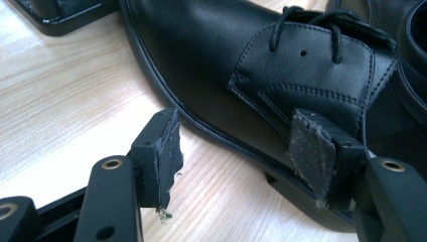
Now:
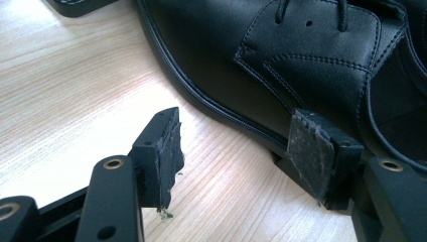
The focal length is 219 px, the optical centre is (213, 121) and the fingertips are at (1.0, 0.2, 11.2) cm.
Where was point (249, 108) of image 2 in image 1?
[243, 133]
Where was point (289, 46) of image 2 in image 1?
[284, 76]
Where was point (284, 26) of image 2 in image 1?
[278, 55]
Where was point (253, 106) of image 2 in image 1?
[247, 131]
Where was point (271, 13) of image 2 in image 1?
[264, 40]
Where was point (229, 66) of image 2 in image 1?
[222, 93]
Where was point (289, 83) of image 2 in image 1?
[284, 113]
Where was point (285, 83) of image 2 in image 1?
[280, 113]
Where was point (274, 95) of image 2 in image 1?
[269, 123]
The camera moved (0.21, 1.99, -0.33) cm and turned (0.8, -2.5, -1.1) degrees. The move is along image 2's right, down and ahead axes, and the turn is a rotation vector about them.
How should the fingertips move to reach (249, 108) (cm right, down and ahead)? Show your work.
Same point in image 1: (243, 133)
Lens distortion: small
Corrected for the turn = (243, 133) rotated by (-0.8, 2.5, 1.1) degrees = (253, 137)
Parallax in y = 137 - 108 = 29 px
Pixels from centre = 137 - 121 = 16 px
Depth = (focal length * move down - pixels from centre * move ahead) / parallax = (219 * 1.99 - 16 * (-0.33)) / 29 = (435.81 - (-5.28)) / 29 = 441.09 / 29 = 15.2 cm
Right of the camera = (x - centre x) * depth / focal length = (249 - 213) * 15.2 / 219 = 2.5 cm
Down from the camera = (y - centre y) * depth / focal length = (108 - 121) * 15.2 / 219 = -0.9 cm
From the fingertips = (right, down, depth) - fingertips = (2.5, -0.9, 15.2) - (1.0, 0.2, 11.2) = (1.5, -1.1, 4.0) cm
Would the fingertips close on that exact spot? no
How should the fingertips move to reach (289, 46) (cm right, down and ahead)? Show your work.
Same point in image 1: (284, 76)
Lens distortion: small
Corrected for the turn = (284, 76) rotated by (-0.8, 2.5, 1.1) degrees = (295, 80)
Parallax in y = 80 - 46 = 34 px
Pixels from centre = 80 - 121 = -41 px
Depth = (focal length * move down - pixels from centre * move ahead) / parallax = (219 * 1.99 - (-41) * (-0.33)) / 34 = (435.81 - 13.53) / 34 = 422.28 / 34 = 12.4 cm
Right of the camera = (x - centre x) * depth / focal length = (289 - 213) * 12.4 / 219 = 4.3 cm
Down from the camera = (y - centre y) * depth / focal length = (46 - 121) * 12.4 / 219 = -4.2 cm
From the fingertips = (right, down, depth) - fingertips = (4.3, -4.2, 12.4) - (1.0, 0.2, 11.2) = (3.3, -4.4, 1.2) cm
Would the fingertips close on that exact spot? no
